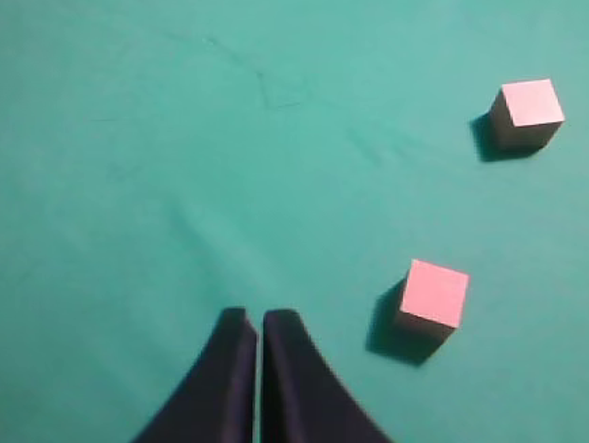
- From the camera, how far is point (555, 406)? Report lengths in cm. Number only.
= 37.5
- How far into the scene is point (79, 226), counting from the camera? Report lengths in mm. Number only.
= 413
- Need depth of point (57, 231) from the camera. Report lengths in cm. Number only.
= 41.2
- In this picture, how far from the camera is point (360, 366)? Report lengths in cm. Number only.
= 38.1
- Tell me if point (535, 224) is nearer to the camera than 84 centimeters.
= yep
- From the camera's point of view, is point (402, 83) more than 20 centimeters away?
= yep
